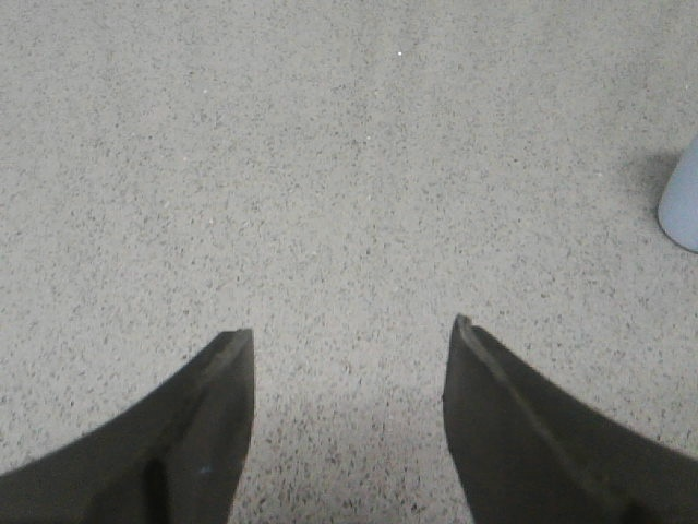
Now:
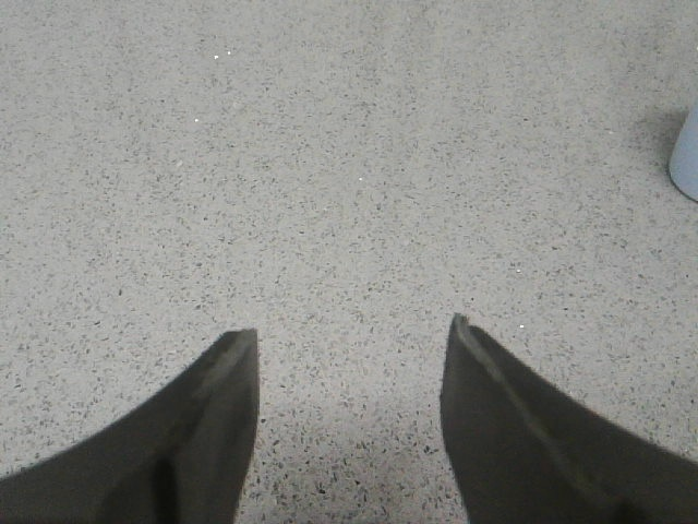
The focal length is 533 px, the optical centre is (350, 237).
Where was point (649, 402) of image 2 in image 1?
hidden
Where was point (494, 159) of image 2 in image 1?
[484, 202]
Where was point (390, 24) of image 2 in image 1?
[382, 57]
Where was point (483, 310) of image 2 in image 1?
hidden
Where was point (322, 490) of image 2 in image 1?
out of view
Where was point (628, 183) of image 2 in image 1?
[617, 228]
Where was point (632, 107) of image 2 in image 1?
[621, 148]
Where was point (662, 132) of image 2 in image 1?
[651, 175]
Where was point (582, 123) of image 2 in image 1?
[572, 165]
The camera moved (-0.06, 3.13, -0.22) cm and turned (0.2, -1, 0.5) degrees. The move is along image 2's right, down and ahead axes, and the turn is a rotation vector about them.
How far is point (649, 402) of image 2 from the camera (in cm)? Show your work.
Match in image 1: hidden, so can't triangulate
Depth by eye: about 29.3 cm
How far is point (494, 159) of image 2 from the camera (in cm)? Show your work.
Match in image 1: (484, 202)
Lens distortion: small
Without the rotation = (484, 202) rotated by (-0.2, 1, -0.5) degrees = (494, 202)
Shift in y = 202 - 159 = 43 px
Pixels from centre = 202 - 237 = -35 px
Depth = (focal length * move down - pixels from centre * move ahead) / shift = (533 * 3.13 - (-35) * (-0.22)) / 43 = (1668.29 - 7.7) / 43 = 1660.59 / 43 = 38.6 cm
